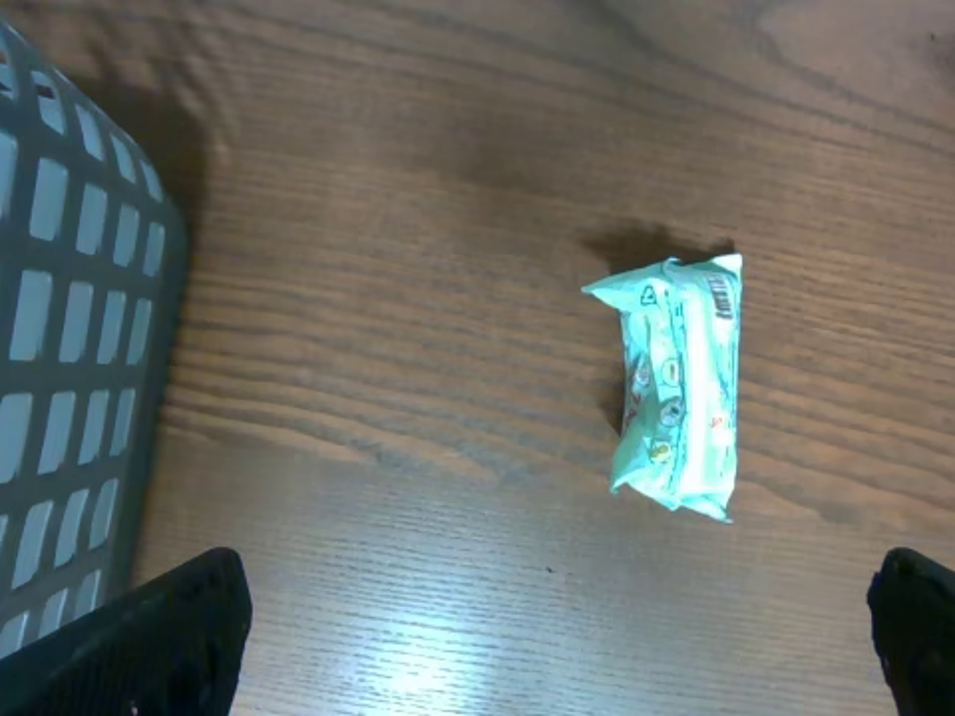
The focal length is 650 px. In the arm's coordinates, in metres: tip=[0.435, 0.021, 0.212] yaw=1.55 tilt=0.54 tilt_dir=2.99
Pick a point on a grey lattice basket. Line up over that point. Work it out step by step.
Grey lattice basket: at (46, 227)
Going straight down, the gripper lands at: (515, 465)
Error right in the image ≈ -0.141 m
Error up in the image ≈ 0.078 m
Image right, in the arm's axes = (cos(yaw), sin(yaw)) = (cos(1.55), sin(1.55)) = (0.021, 1.000)
Image up, in the arm's axes = (-sin(yaw), cos(yaw)) = (-1.000, 0.021)
Move = error right × image right + error up × image up = -0.141 × (0.021, 1.000) + 0.078 × (-1.000, 0.021) = (-0.081, -0.139) m
Goal = tip + move = (0.435, 0.021) + (-0.081, -0.139) = (0.354, -0.118) m
Distance to move = √((-0.081)² + (-0.139)²) = 0.161 m
Lined up before moving (within 0.02 m)? 0.161 ≥ 0.02, so no
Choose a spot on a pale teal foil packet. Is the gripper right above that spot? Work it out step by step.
Pale teal foil packet: at (675, 299)
Going straight down, the gripper lands at: (515, 465)
Error right in the image ≈ 0.068 m
Error up in the image ≈ 0.075 m
Image right, in the arm's axes = (cos(yaw), sin(yaw)) = (cos(1.55), sin(1.55)) = (0.021, 1.000)
Image up, in the arm's axes = (-sin(yaw), cos(yaw)) = (-1.000, 0.021)
Move = error right × image right + error up × image up = 0.068 × (0.021, 1.000) + 0.075 × (-1.000, 0.021) = (-0.074, 0.070) m
Goal = tip + move = (0.435, 0.021) + (-0.074, 0.070) = (0.361, 0.091) m
Distance to move = √((-0.074)² + 0.070²) = 0.102 m
Lined up (within 0.02 m)? 0.102 ≥ 0.02, so no
